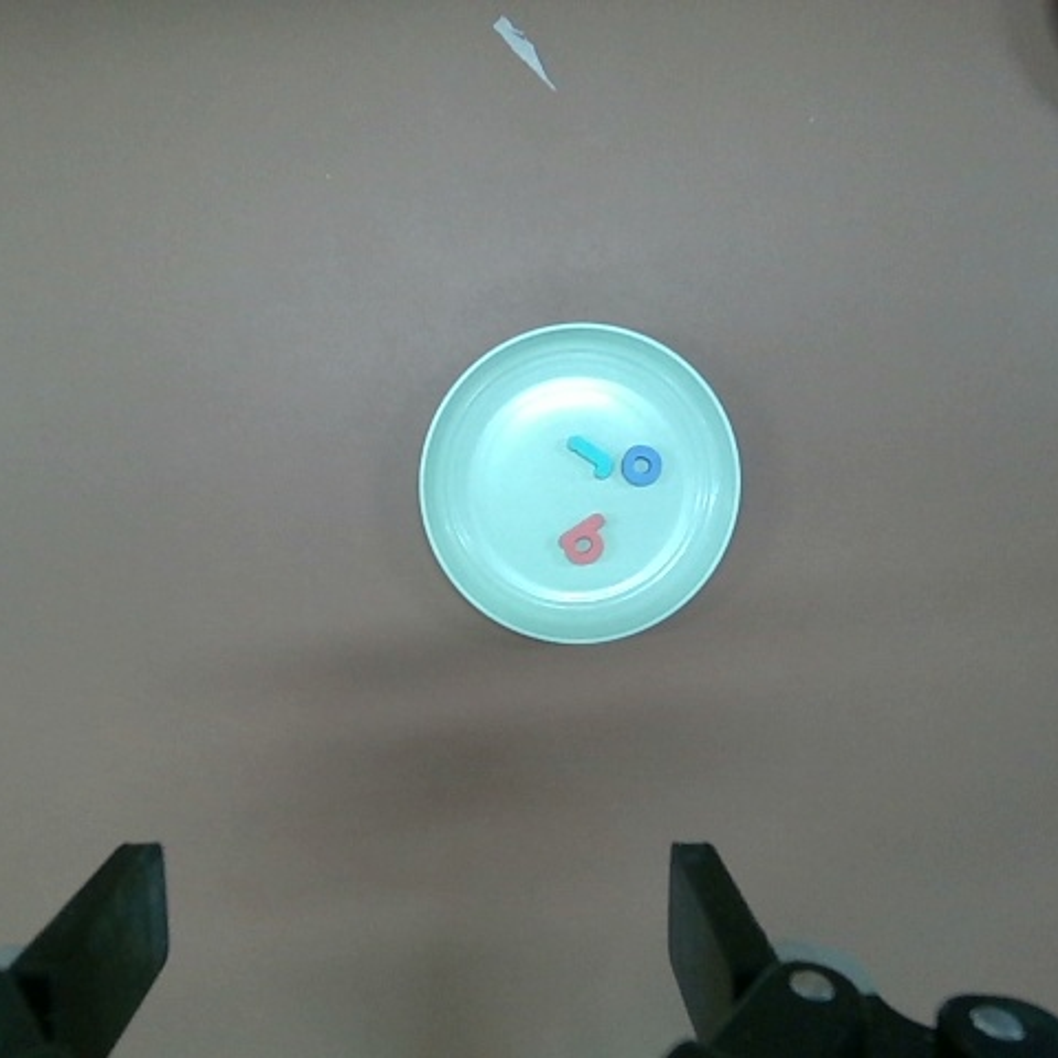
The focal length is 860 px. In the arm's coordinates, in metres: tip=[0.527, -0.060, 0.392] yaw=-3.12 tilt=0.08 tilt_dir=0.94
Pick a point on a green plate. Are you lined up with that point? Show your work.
Green plate: at (503, 552)
Spot straight below the gripper: (486, 547)
Error right in the picture ~ 0.011 m
Error up in the picture ~ -0.004 m
Picture right, in the arm's axes = (cos(yaw), sin(yaw)) = (cos(-3.12), sin(-3.12)) = (-1.000, -0.022)
Picture up, in the arm's axes = (-sin(yaw), cos(yaw)) = (0.022, -1.000)
Move = error right * picture right + error up * picture up = 0.011 * (-1.000, -0.022) + (-0.004) * (0.022, -1.000) = (-0.011, 0.004) m
Target = tip + move = (0.527, -0.060) + (-0.011, 0.004) = (0.516, -0.056) m
Length of the move = sqrt((-0.011)**2 + 0.004**2) = 0.012 m
Lined up (within 0.02 m)? 0.012 < 0.02, so yes
